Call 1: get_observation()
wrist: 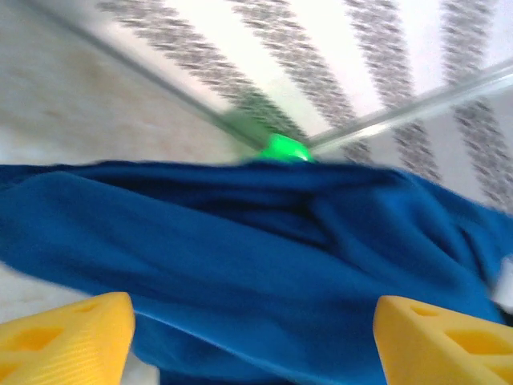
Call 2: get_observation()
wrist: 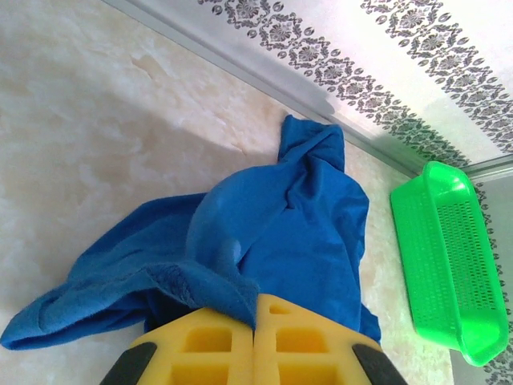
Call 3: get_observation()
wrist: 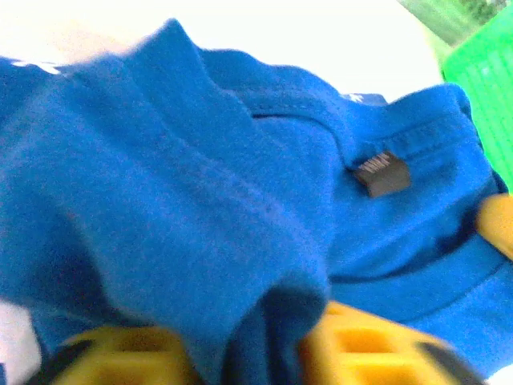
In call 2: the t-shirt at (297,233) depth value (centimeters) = 44.7
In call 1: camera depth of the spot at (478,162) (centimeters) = 69.1
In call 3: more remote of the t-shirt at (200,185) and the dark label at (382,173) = dark label
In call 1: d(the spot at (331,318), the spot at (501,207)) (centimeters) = 69.3
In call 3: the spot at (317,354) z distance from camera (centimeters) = 6.3
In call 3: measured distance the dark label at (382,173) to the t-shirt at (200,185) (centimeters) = 8.2
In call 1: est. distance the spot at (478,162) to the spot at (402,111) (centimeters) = 20.3
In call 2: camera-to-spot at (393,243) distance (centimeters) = 64.3
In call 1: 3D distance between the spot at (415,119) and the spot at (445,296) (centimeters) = 72.6
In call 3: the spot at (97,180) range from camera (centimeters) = 6.2
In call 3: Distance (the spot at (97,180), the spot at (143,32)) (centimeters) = 9.9
